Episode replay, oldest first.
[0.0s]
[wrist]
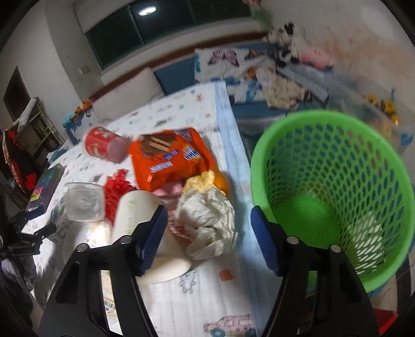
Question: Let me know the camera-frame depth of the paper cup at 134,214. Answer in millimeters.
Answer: Roughly 126 mm.

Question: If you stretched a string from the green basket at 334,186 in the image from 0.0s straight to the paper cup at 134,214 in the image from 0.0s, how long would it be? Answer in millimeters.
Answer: About 379 mm, straight-line.

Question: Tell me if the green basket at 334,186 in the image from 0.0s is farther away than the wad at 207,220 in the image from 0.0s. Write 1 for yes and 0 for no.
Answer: 1

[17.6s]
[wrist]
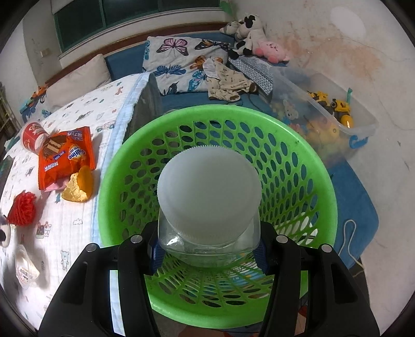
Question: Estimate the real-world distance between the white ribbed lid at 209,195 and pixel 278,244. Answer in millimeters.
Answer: 47 mm

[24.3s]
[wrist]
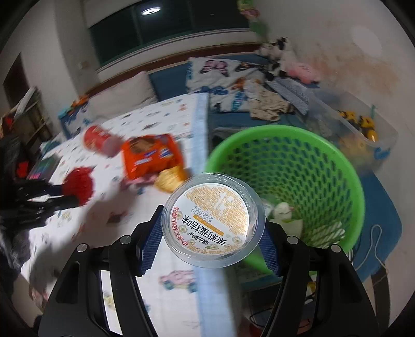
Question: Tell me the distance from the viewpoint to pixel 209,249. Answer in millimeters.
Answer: About 91 mm from the camera.

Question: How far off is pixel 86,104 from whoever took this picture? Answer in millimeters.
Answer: It's about 1070 mm away.

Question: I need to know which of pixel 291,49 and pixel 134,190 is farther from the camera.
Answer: I'd go with pixel 291,49.

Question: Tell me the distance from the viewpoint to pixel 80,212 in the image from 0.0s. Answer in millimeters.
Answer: It's 134 mm away.

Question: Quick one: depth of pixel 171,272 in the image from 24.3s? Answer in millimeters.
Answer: 156 mm from the camera.

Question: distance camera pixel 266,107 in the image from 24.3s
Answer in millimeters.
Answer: 898 mm, roughly.

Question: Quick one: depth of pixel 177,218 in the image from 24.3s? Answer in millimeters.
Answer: Maybe 103 mm.

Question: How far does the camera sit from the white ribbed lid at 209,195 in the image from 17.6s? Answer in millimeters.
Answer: I'd estimate 67 mm.

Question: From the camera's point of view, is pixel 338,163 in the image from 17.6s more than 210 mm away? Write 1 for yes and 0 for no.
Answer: 1

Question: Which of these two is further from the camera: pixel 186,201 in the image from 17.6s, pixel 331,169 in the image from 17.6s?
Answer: Pixel 331,169 in the image from 17.6s.

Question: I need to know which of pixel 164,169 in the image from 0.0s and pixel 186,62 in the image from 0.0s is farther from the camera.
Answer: My answer is pixel 186,62 in the image from 0.0s.

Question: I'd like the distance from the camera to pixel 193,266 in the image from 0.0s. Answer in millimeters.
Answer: 134 mm, roughly.

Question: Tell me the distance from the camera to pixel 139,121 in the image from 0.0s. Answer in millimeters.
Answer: Roughly 425 mm.

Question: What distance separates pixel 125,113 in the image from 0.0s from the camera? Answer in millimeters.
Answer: It's about 1030 mm away.

